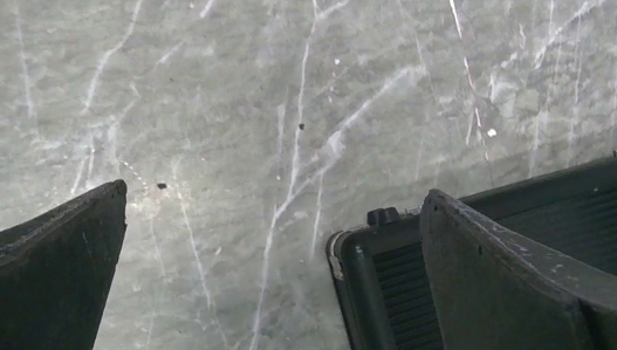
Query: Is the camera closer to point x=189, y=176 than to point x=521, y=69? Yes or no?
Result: Yes.
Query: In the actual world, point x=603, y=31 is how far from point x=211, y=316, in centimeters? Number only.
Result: 37.7
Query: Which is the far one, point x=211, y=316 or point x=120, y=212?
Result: point x=211, y=316
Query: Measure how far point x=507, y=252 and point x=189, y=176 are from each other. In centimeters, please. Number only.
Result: 26.7
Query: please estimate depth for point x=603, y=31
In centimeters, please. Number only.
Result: 41.0
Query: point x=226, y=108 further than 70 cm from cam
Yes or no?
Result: No.
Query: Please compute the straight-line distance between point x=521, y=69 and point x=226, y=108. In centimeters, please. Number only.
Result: 23.0
